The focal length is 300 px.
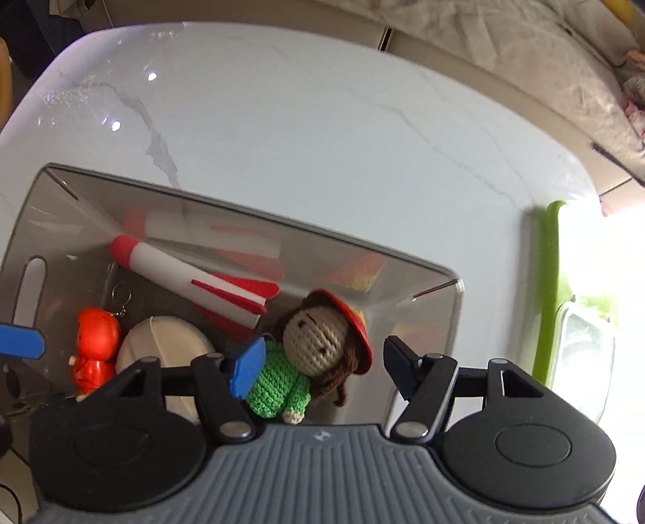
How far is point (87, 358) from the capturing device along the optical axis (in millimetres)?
194

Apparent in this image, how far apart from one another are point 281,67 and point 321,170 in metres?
0.184

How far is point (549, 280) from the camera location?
303 mm

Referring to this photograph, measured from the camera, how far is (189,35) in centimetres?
34.7

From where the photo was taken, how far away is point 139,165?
28.9 cm

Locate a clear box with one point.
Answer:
(423,323)

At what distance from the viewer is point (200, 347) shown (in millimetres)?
209

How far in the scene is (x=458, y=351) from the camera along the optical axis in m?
0.291

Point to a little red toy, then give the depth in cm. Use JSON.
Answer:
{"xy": [95, 347], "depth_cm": 19.6}

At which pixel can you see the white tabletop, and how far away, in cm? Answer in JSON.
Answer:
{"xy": [323, 121], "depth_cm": 33.0}

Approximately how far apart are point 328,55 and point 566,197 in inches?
17.73

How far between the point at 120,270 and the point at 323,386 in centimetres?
23.3

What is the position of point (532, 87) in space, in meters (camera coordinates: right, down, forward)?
(0.611, -0.533, 0.583)

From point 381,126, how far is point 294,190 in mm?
145

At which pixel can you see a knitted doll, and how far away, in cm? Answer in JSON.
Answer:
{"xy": [311, 355], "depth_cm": 20.2}

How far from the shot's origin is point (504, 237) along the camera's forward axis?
33.0cm

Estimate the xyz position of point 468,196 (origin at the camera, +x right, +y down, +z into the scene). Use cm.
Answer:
(18.2, -9.3, 33.4)

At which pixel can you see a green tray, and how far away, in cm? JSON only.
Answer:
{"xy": [548, 290], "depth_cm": 29.9}

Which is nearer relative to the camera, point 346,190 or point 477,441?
point 477,441

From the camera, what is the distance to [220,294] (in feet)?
0.769

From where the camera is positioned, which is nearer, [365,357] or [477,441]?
[477,441]

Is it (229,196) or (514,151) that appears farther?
(514,151)
